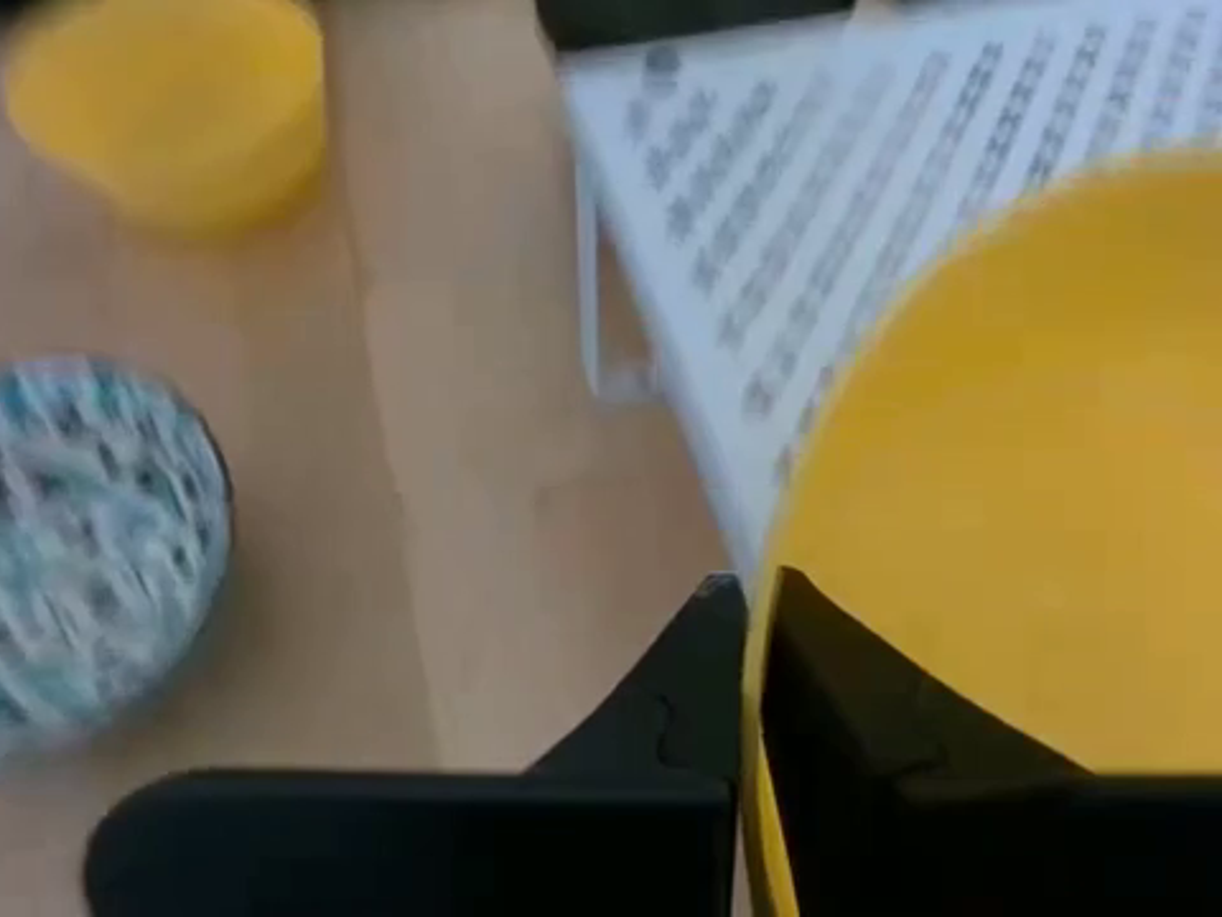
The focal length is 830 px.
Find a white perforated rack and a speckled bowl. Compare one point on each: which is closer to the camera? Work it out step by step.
White perforated rack: pixel (800, 149), depth ≈ 19.9 cm
Speckled bowl: pixel (36, 495), depth ≈ 26.8 cm
Comparison: 19.9 < 26.8
Answer: white perforated rack
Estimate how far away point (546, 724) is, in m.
0.27
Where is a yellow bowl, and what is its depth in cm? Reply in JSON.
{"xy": [161, 87], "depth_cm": 36.0}
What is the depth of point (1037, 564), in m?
0.13
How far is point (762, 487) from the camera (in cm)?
15.9
